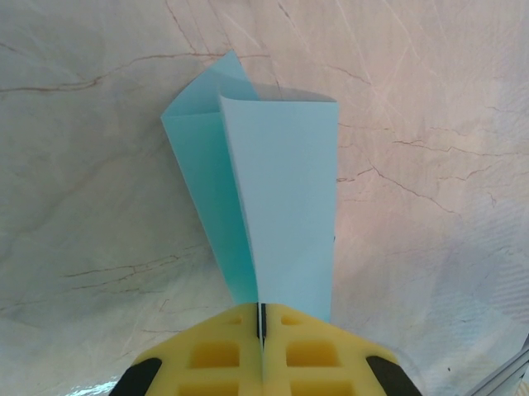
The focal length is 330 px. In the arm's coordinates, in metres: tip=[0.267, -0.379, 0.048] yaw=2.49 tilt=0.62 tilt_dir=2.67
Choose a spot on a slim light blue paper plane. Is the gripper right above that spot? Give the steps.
Slim light blue paper plane: pixel (258, 162)
Going straight down, the gripper lands at: (216, 276)
Offset right in the image ≈ 0.015 m
Offset up in the image ≈ 0.039 m
Image right, in the arm's axes = (cos(yaw), sin(yaw)) = (cos(2.49), sin(2.49)) = (-0.795, 0.606)
Image up, in the arm's axes = (-sin(yaw), cos(yaw)) = (-0.606, -0.795)
Move = offset right × image right + offset up × image up = 0.015 × (-0.795, 0.606) + 0.039 × (-0.606, -0.795) = (-0.036, -0.022) m
New position = tip + move = (0.267, -0.379) + (-0.036, -0.022) = (0.231, -0.401) m
Distance to move = √((-0.036)² + (-0.022)²) = 0.042 m
Lined up (within 0.02 m)? 0.042 ≥ 0.02, so no
